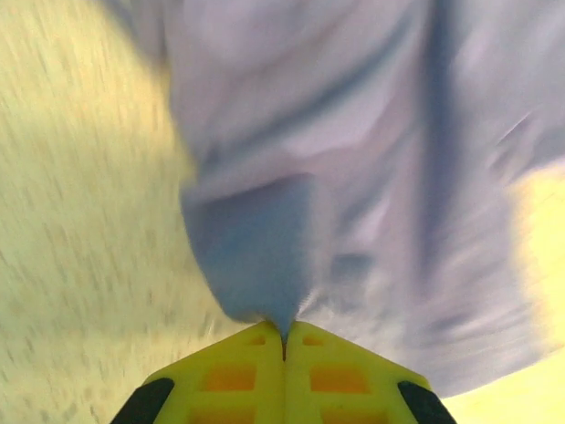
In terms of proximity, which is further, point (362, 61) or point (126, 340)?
point (362, 61)

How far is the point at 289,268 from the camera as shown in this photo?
15.7 cm

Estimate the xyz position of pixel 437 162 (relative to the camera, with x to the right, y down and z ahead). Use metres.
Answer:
(0.081, -0.026, 0.186)

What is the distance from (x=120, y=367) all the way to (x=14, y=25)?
0.171m

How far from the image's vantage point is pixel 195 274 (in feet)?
0.531

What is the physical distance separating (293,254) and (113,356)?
0.295 ft

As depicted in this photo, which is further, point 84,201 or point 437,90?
point 437,90

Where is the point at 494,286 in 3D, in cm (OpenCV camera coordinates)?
(10.8, 3.8, 18.1)

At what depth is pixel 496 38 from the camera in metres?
0.199

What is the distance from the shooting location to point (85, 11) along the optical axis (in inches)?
7.00

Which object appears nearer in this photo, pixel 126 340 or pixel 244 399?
pixel 244 399

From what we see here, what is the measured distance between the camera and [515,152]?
193 mm

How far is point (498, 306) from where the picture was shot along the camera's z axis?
7.05 inches

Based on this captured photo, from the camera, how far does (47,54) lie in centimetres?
17.2

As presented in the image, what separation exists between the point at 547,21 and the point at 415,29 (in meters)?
0.084

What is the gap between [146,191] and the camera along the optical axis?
0.544 ft

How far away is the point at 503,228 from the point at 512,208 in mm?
12
